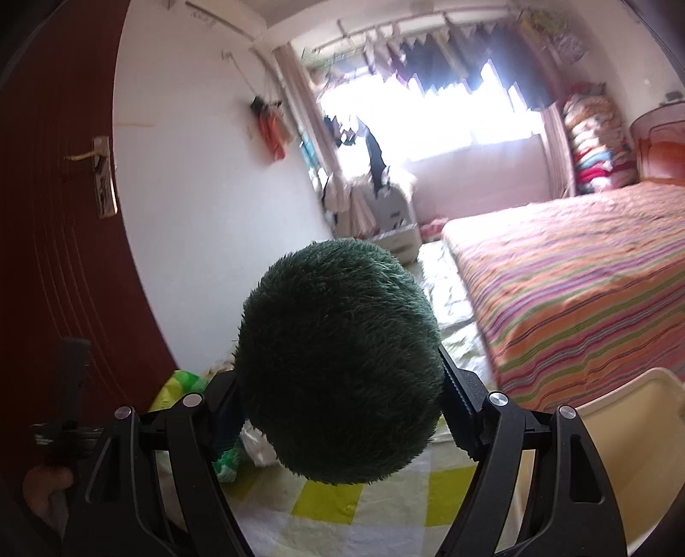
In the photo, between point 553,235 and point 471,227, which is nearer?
point 553,235

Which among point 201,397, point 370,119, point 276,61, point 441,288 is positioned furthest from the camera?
point 370,119

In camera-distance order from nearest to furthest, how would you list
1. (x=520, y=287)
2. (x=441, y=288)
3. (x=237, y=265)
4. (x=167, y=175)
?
1. (x=520, y=287)
2. (x=441, y=288)
3. (x=167, y=175)
4. (x=237, y=265)

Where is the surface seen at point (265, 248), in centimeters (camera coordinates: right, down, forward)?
(-34.9, -14.2, 112.5)

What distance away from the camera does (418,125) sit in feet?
7.583

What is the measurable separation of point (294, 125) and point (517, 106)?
2.063 m

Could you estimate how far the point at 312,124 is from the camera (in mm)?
1700

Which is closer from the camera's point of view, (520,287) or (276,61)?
(520,287)

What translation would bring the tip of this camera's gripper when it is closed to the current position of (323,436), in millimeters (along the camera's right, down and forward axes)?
(-7, 8, -63)

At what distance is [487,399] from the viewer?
6.6 centimetres

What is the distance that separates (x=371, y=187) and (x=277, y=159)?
951mm

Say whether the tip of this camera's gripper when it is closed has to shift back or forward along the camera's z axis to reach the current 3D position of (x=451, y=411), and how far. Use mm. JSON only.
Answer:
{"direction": "back", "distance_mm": 54}

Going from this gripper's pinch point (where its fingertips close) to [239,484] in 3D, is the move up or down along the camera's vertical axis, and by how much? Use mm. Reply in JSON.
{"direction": "down", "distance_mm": 168}

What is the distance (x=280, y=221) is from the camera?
1277 millimetres

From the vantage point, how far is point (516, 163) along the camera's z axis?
2.110 m

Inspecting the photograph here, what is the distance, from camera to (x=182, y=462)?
1.70 inches

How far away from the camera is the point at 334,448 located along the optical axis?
0.215 feet

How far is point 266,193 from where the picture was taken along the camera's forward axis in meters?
1.201

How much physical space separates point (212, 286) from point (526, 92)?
9.073 feet

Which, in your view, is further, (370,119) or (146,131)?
(370,119)

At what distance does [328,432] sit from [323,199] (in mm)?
1876

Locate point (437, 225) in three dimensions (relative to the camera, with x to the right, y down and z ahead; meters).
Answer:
(0.850, -0.511, 2.280)

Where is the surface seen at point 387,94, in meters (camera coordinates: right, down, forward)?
(0.451, -1.969, 2.260)

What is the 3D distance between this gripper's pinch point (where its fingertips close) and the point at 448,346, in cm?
25.7

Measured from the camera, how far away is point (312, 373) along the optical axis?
6.7 cm

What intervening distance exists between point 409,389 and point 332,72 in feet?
8.492

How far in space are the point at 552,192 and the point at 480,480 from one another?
3093mm
